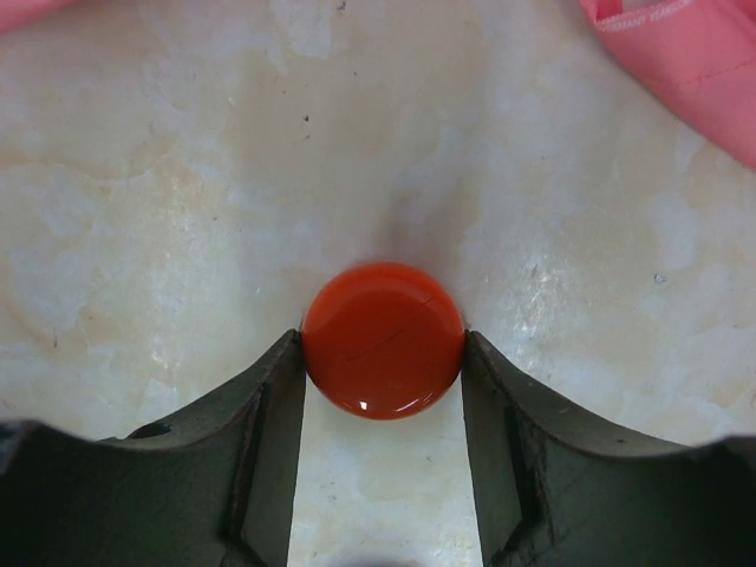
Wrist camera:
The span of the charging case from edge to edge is 4.8 cm.
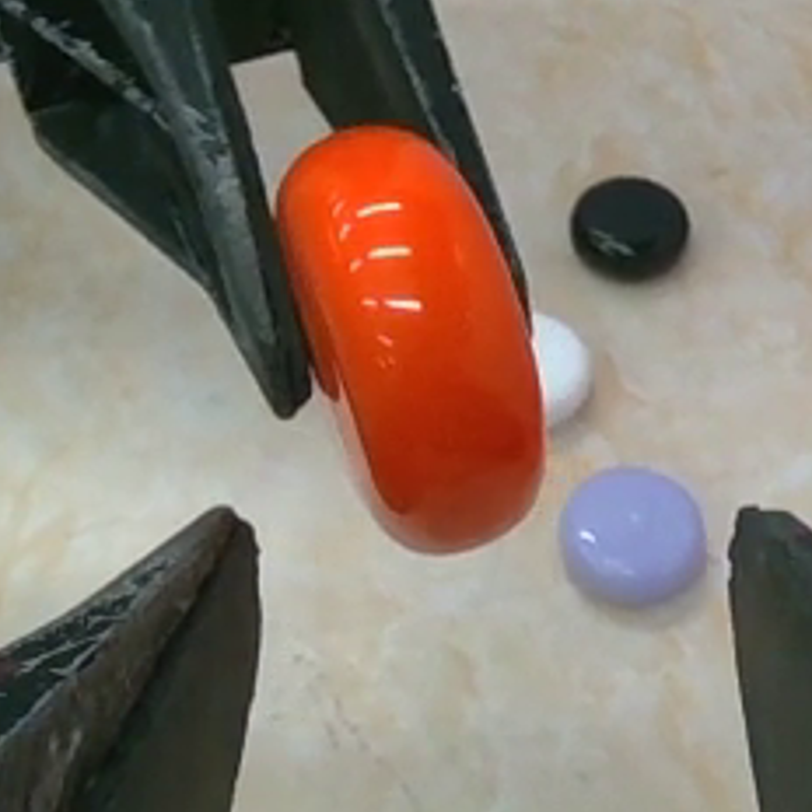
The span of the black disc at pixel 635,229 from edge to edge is 4.9 cm.
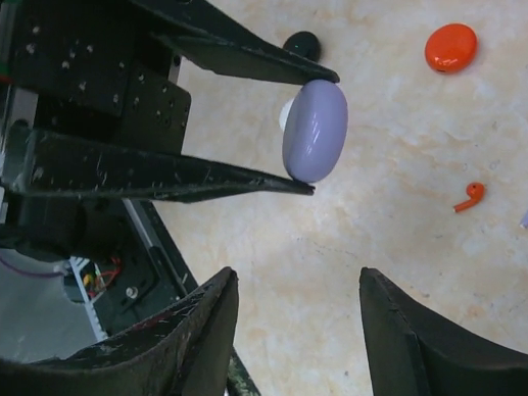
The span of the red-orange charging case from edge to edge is 4.8 cm.
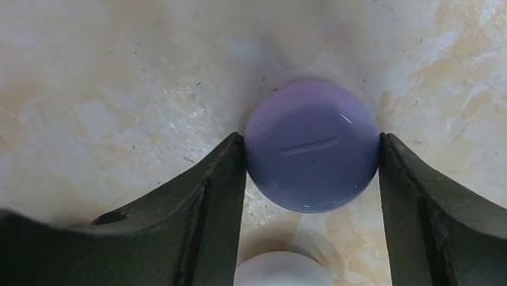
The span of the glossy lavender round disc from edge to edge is 4.7 cm.
